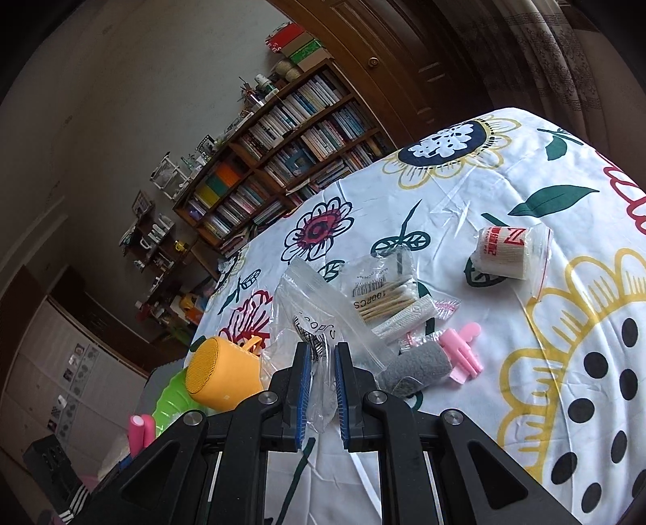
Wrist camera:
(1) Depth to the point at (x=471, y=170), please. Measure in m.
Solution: 0.245 meters
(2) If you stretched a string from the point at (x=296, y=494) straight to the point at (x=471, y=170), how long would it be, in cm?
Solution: 38.8 centimeters
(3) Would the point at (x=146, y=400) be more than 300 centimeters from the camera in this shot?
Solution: no
